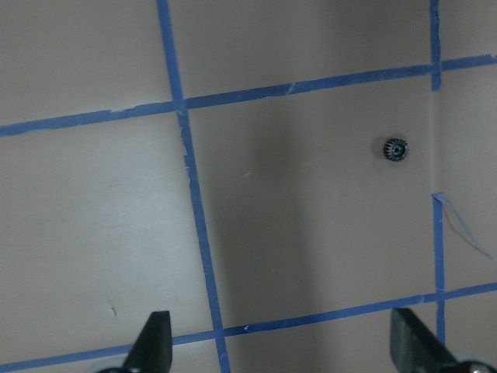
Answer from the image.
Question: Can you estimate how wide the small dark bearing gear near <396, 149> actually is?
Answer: 0.9 inches

